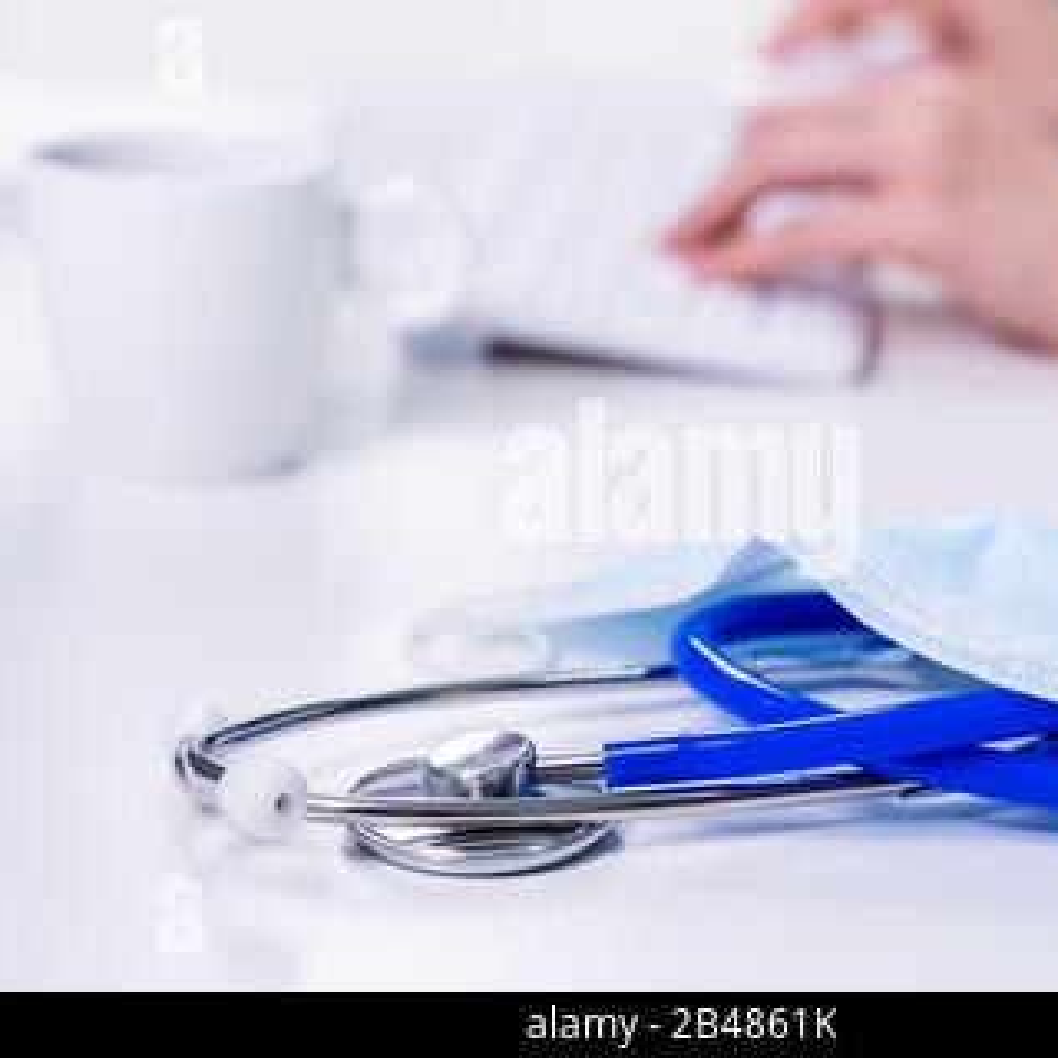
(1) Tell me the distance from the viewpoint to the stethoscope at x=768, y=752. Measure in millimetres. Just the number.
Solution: 587
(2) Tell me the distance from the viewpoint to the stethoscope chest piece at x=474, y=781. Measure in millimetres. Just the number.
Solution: 590
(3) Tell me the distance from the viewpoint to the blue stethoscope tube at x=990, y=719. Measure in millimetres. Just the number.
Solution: 590
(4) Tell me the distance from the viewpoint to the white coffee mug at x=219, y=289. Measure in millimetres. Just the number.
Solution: 776
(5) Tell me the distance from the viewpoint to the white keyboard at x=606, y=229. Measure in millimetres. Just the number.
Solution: 949
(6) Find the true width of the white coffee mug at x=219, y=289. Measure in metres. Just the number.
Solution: 0.086
